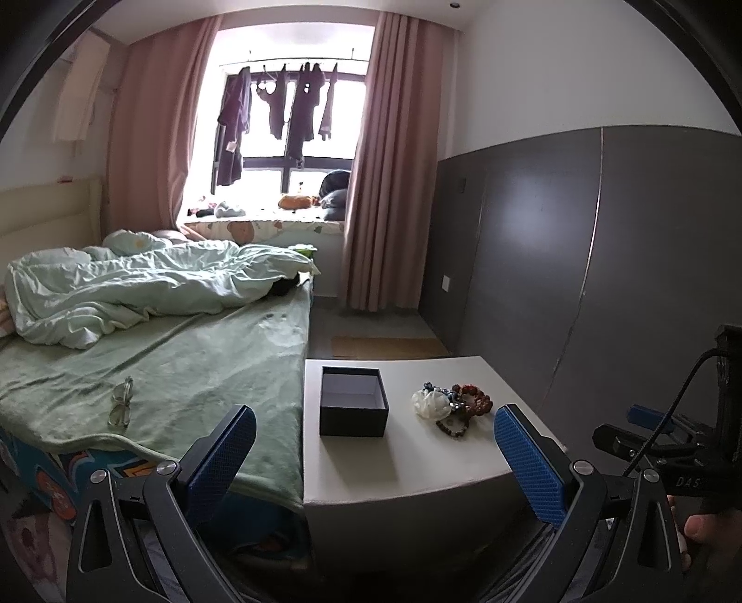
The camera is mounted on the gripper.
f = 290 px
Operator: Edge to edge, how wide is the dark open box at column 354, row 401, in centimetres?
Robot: 10.4 cm.
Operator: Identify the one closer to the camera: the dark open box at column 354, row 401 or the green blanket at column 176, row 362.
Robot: The dark open box.
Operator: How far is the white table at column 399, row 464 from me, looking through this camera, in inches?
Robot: 14.8 in.
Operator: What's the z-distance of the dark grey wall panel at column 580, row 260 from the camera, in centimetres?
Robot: 70.8 cm.
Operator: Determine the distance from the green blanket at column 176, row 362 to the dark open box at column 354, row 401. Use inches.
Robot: 16.3 in.
